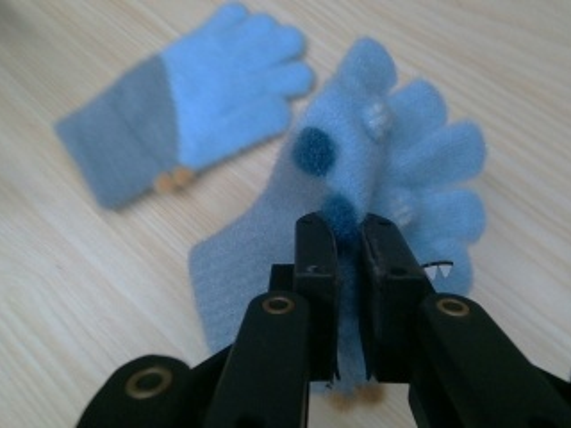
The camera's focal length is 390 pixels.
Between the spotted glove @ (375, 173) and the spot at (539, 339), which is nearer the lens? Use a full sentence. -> Between the spot at (539, 339) and the spotted glove @ (375, 173), the one closer to the camera is the spotted glove @ (375, 173).
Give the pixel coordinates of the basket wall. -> I don't see the basket wall anywhere in the frame.
